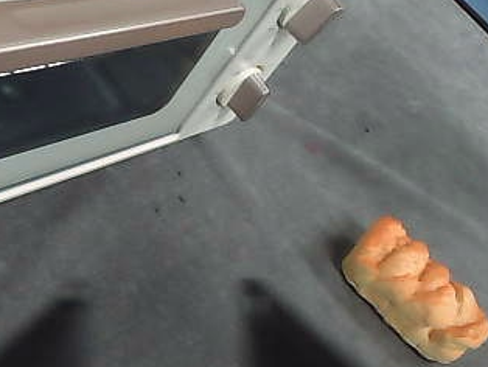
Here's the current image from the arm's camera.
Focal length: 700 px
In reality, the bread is 5.7 cm wide.
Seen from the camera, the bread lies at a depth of 48.4 cm.
